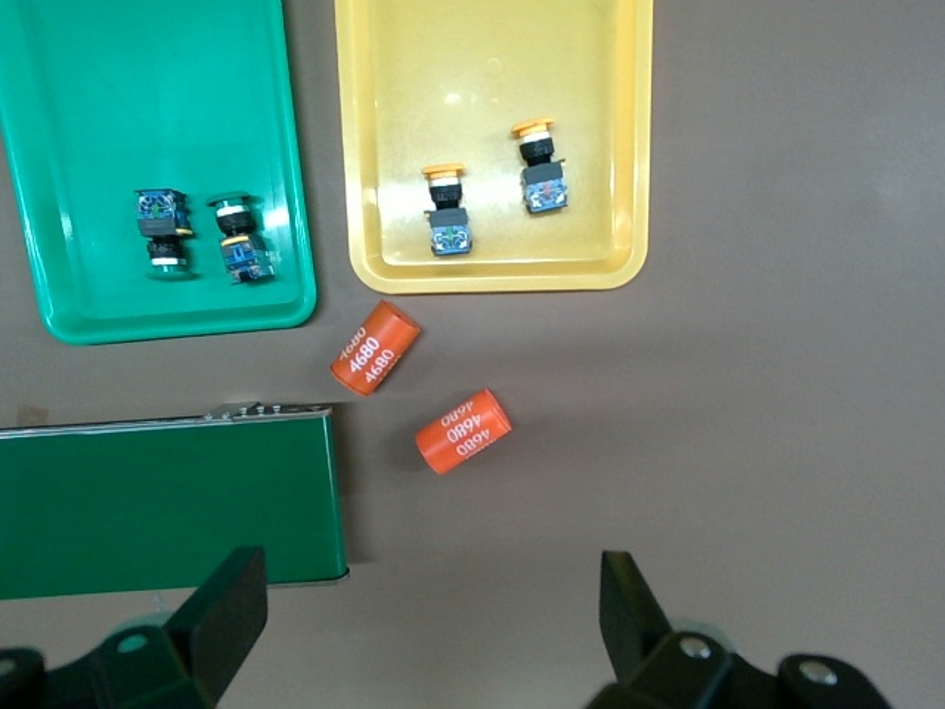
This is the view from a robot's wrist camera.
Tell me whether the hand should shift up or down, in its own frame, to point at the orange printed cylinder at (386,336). up
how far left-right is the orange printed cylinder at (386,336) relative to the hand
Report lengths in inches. 2.6 in to the left
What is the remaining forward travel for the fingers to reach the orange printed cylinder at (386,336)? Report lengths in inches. 14.0 in
